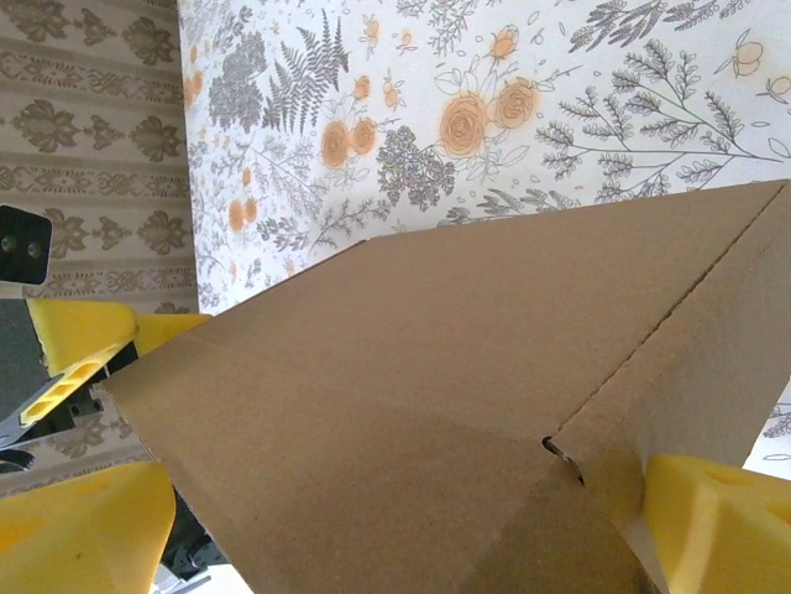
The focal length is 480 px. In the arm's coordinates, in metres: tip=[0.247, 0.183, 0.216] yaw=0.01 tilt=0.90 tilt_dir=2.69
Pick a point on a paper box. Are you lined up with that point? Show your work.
Paper box: pixel (420, 371)
Spot straight below the gripper: (436, 467)
Gap right in the image ≈ -0.033 m
Gap up in the image ≈ 0.009 m
Image right, in the arm's axes = (cos(yaw), sin(yaw)) = (cos(0.01), sin(0.01)) = (1.000, 0.010)
Image up, in the arm's axes = (-sin(yaw), cos(yaw)) = (-0.010, 1.000)
Move = gap right × image right + gap up × image up = -0.033 × (1.000, 0.010) + 0.009 × (-0.010, 1.000) = (-0.033, 0.009) m
New position = tip + move = (0.247, 0.183) + (-0.033, 0.009) = (0.214, 0.192) m
Distance to move = √((-0.033)² + 0.009²) = 0.034 m
Lined up (within 0.02 m)? 0.034 ≥ 0.02, so no
